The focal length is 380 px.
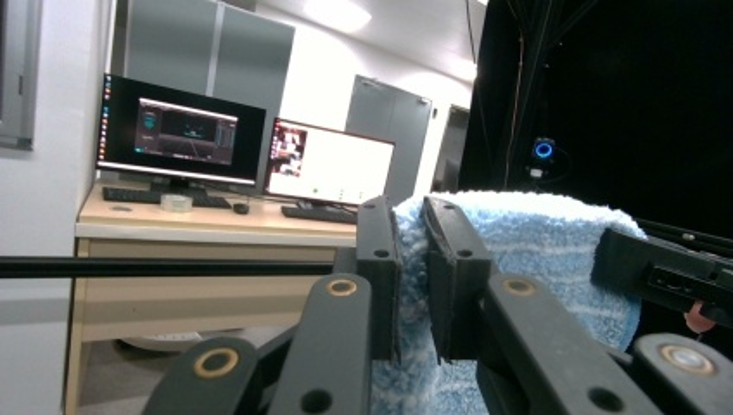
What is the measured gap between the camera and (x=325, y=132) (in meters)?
1.777

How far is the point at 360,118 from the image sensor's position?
14.469 feet

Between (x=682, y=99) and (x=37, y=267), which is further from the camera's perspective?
(x=682, y=99)

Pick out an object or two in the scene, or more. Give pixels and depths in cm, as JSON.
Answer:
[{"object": "towel", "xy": [526, 251], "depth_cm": 14.3}, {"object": "desk", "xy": [275, 218], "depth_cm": 153.5}]

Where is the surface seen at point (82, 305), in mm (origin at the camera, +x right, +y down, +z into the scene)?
(-879, 301, 1147)

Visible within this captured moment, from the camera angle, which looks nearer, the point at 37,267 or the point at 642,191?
the point at 37,267

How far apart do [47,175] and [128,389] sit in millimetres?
914

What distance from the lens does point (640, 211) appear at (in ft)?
3.958

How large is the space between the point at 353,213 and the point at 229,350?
1843 millimetres

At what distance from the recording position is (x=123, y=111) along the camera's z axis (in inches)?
55.89

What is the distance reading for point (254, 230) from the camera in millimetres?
1353

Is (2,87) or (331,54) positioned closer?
(2,87)

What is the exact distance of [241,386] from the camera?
0.054 m

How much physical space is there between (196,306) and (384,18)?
367.7 cm

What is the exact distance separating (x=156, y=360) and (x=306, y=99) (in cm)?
308.3

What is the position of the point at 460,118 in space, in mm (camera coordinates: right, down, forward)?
(1252, -1196, 5023)

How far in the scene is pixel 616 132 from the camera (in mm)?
1279

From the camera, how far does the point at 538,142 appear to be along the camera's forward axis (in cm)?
147.6
